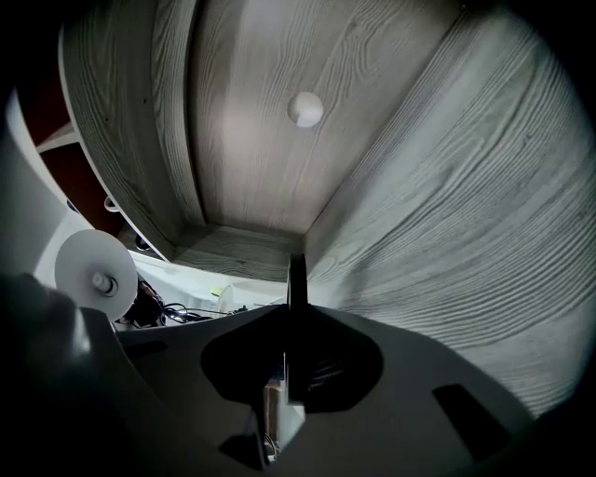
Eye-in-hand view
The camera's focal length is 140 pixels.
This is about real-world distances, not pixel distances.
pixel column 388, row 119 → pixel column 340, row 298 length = 282mm
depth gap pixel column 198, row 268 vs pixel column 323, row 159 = 79mm
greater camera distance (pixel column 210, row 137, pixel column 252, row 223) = pixel column 252, row 223
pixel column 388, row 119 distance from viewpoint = 145mm
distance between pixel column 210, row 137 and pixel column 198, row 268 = 284mm
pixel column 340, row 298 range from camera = 212mm
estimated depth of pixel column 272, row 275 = 356mm
